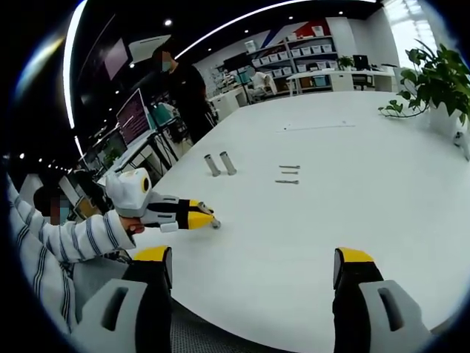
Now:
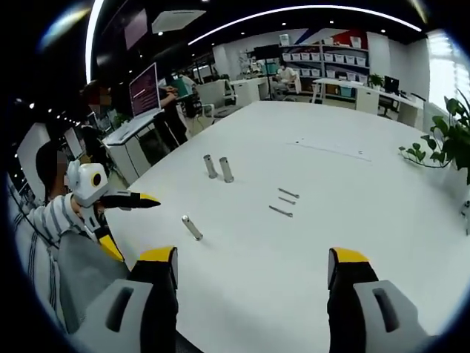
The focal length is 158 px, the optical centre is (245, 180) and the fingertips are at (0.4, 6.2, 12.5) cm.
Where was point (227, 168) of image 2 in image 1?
[229, 162]
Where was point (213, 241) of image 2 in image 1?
[229, 226]
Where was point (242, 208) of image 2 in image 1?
[250, 189]
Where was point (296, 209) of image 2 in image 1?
[300, 177]
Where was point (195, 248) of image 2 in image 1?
[213, 238]
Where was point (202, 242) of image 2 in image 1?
[220, 229]
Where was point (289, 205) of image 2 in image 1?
[293, 175]
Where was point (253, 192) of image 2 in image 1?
[257, 175]
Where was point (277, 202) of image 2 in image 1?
[281, 175]
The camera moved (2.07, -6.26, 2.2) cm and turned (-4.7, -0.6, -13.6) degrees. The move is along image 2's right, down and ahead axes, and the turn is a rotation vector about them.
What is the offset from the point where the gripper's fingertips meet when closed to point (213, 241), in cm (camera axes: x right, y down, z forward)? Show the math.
In image 1: (229, 226)
Lens distortion: too large to triangulate
Depth: about 27.3 cm
Right of the camera: about -6.0 cm
Down from the camera: about 11.3 cm
From the fingertips = (right, down, depth) - fingertips = (-6.0, 11.3, 27.3) - (0.4, 6.2, 12.5) = (-6.4, 5.1, 14.8) cm
Between the fingers? no
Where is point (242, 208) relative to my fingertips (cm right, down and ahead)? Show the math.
In image 1: (250, 189)
Lens distortion: small
Corrected for the turn = (250, 189) rotated by (4.7, 0.6, 13.6) degrees = (251, 177)
Parallax in y = 177 - 208 = -31 px
Pixels from centre = 177 - 180 = -3 px
Depth = (focal length * move down - pixels from centre * move ahead) / parallax = (158 * (-6.26) - (-3) * 2.2) / (-31) = (-989.08 - (-6.6)) / (-31) = -982.48 / (-31) = 31.7 cm
Right of the camera = (x - centre x) * depth / focal length = (242 - 245) * 31.7 / 158 = -0.6 cm
Down from the camera = (y - centre y) * depth / focal length = (208 - 180) * 31.7 / 158 = 5.6 cm
From the fingertips = (right, down, depth) - fingertips = (-0.6, 5.6, 31.7) - (0.4, 6.2, 12.5) = (-1.0, -0.6, 19.2) cm
Between the fingers? no
